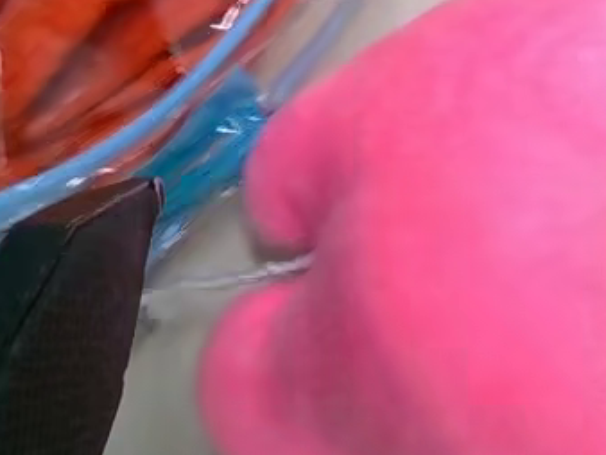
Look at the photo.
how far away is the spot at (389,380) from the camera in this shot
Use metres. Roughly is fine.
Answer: 0.09 m
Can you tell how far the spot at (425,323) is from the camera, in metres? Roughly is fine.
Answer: 0.08 m
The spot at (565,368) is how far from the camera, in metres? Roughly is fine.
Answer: 0.08 m
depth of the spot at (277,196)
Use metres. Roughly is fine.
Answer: 0.12 m
